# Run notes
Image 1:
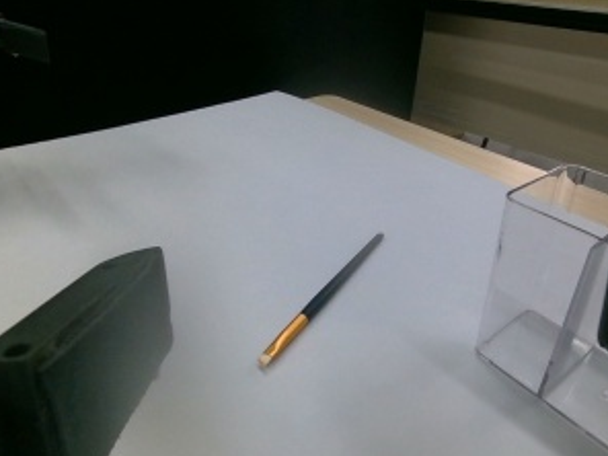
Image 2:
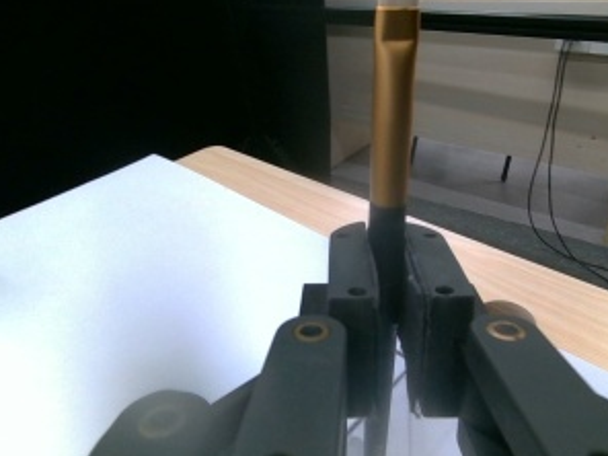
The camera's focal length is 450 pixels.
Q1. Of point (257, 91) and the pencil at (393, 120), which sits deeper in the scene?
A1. Point (257, 91)

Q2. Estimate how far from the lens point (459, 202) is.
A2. 1679 mm

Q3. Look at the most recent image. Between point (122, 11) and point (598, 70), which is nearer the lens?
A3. Point (598, 70)

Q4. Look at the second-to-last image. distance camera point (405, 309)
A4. 280 mm

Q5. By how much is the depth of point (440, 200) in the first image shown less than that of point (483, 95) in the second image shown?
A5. 986 mm

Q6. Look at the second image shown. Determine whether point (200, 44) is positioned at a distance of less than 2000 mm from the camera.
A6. Yes

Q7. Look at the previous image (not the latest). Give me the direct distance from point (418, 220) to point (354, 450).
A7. 210 mm

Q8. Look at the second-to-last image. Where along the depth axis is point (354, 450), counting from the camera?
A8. 202 mm

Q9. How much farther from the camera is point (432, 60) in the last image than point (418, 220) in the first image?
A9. 1084 mm

